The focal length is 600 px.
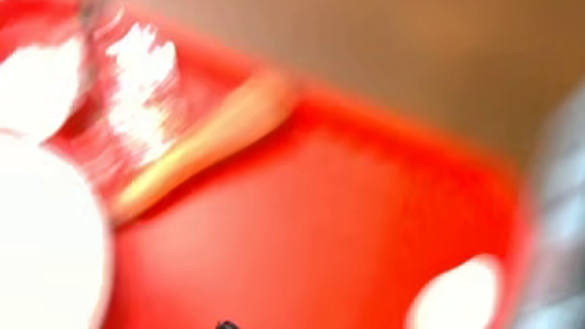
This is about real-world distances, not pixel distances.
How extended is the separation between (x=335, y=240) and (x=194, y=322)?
0.10m

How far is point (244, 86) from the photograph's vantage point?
15.33 inches

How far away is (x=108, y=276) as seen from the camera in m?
0.39

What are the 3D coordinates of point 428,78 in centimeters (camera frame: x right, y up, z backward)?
(9.6, 6.0, -41.3)

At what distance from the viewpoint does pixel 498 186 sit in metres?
0.37

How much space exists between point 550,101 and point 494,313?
0.504 ft

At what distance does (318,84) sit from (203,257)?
138mm

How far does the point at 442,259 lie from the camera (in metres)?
0.37

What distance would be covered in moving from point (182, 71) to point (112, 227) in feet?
0.38

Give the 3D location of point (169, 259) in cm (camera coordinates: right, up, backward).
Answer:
(-7.3, -5.8, -39.3)

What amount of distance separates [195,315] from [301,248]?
7.4 cm

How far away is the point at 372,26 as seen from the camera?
0.43 m

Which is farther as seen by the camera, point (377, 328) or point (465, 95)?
point (465, 95)

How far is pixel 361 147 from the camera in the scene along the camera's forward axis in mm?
399

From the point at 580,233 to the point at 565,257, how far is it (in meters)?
0.01

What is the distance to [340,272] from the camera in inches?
14.82

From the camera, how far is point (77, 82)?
1.348 feet

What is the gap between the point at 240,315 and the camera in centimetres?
37.7

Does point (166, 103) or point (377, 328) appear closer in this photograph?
point (377, 328)

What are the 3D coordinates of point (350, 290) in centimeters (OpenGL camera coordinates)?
(3.7, -7.7, -37.2)
